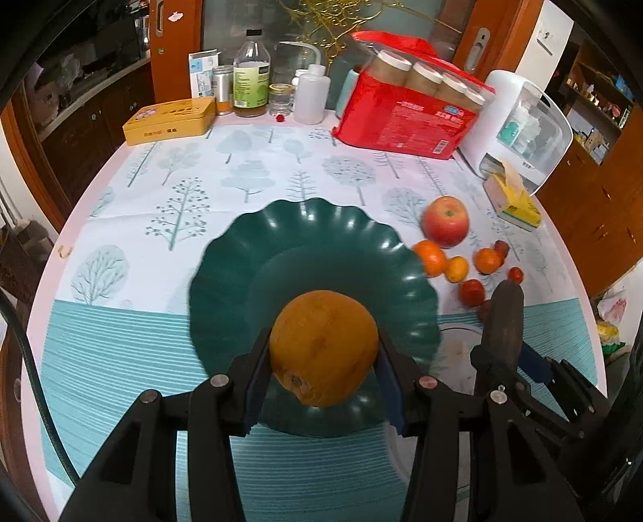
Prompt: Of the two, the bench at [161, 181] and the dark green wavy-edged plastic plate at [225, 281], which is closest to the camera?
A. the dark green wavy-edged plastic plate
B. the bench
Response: A.

